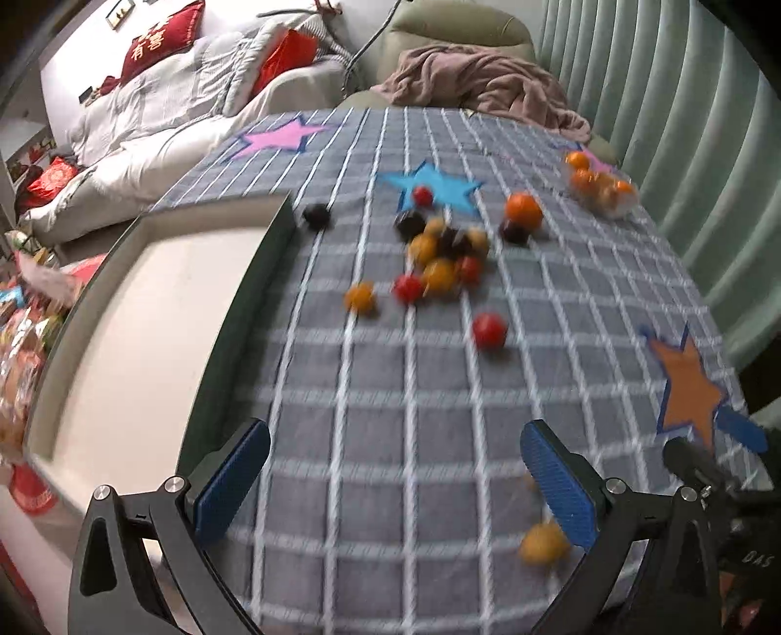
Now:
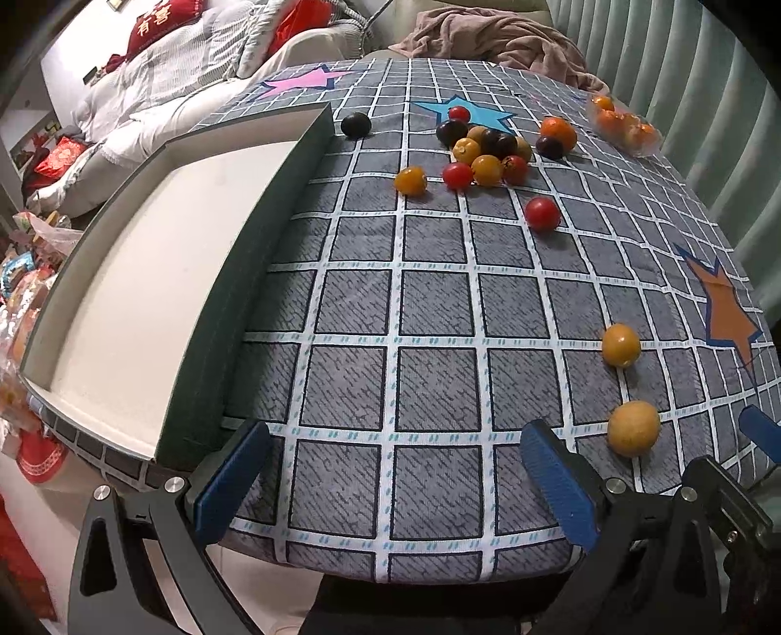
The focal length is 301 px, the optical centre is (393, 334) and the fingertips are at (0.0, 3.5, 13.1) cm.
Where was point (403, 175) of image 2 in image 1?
[353, 294]
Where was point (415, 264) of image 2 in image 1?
[358, 395]
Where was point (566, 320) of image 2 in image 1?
[497, 445]
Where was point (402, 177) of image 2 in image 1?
[352, 296]
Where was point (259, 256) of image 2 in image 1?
[224, 383]
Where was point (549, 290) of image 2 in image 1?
[483, 418]
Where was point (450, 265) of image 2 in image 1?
[389, 397]
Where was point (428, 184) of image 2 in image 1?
[378, 299]
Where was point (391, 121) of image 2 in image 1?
[353, 205]
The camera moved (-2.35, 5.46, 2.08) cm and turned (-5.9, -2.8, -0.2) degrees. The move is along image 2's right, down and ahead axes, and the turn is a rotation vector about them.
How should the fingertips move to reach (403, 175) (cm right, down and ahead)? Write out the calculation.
Match in image 1: (353, 294)
Lens distortion: too large to triangulate
Depth: about 17.2 cm
Right of the camera: about 0.6 cm
Down from the camera: about -10.0 cm
Offset = (right, down, depth) - fingertips = (0.6, -10.0, 17.2) - (0.0, 3.5, 13.1) = (0.6, -13.5, 4.1) cm
Between the fingers? no
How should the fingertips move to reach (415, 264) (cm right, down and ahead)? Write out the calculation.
Match in image 1: (358, 395)
Lens distortion: small
Without the rotation = (358, 395) rotated by (5.9, 2.8, 0.2) degrees = (373, 363)
Disparity in y = 363 - 264 = 99 px
Pixels from centre = 363 - 334 = 29 px
Depth = (focal length * move down - pixels from centre * move ahead) / disparity = (301 * 5.46 - 29 * 2.08) / 99 = (1643.46 - 60.32) / 99 = 1583.14 / 99 = 16.0 cm
Right of the camera = (x - centre x) * depth / focal length = (415 - 393) * 16.0 / 301 = 1.2 cm
Down from the camera = (y - centre y) * depth / focal length = (264 - 334) * 16.0 / 301 = -3.7 cm
Offset = (right, down, depth) - fingertips = (1.2, -3.7, 16.0) - (0.0, 3.5, 13.1) = (1.2, -7.2, 2.9) cm
Between the fingers? no
